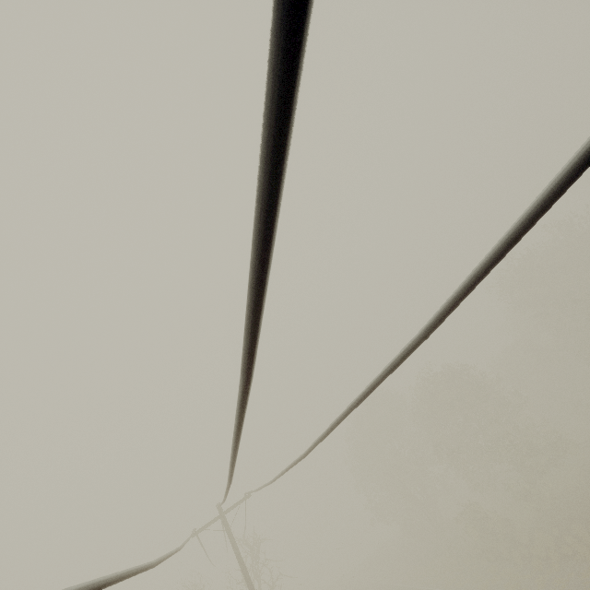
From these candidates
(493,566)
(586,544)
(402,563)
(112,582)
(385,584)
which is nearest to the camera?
(112,582)

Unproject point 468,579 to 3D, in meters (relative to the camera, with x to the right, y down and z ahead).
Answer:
(13.47, 22.05, 22.88)

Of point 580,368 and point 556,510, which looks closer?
point 556,510

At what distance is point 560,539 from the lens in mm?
20719

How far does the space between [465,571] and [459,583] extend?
1549mm

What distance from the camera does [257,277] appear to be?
3.32 ft

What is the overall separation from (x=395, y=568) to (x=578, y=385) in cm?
3153

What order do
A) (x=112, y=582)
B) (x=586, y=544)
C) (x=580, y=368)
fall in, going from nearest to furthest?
(x=112, y=582) < (x=586, y=544) < (x=580, y=368)

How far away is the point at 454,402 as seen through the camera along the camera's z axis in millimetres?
28469

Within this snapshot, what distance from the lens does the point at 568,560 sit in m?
18.4

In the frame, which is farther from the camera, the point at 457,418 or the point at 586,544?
the point at 457,418

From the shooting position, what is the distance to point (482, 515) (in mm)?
24781

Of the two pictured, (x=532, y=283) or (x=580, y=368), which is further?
(x=580, y=368)

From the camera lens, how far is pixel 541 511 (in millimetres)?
25781

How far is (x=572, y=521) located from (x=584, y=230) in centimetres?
2603

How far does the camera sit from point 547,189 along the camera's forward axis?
132 centimetres

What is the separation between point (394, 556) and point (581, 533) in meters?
27.9

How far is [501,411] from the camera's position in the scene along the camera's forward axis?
99.3ft

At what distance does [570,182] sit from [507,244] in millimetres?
348
